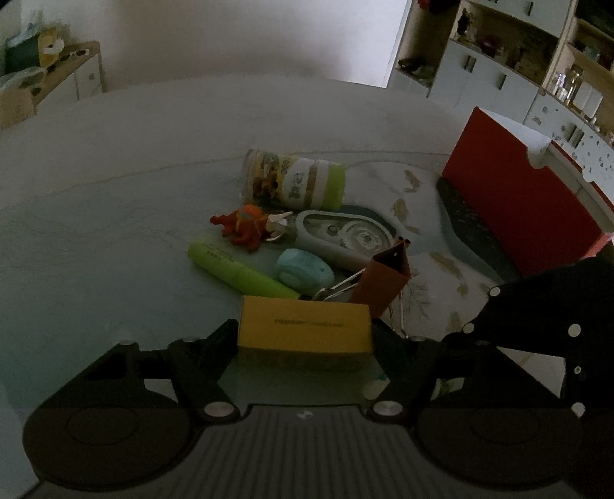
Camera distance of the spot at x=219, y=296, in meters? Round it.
0.18 meters.

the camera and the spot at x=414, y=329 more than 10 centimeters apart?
Yes.

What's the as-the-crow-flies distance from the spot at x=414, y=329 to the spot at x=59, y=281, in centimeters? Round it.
26 centimeters.

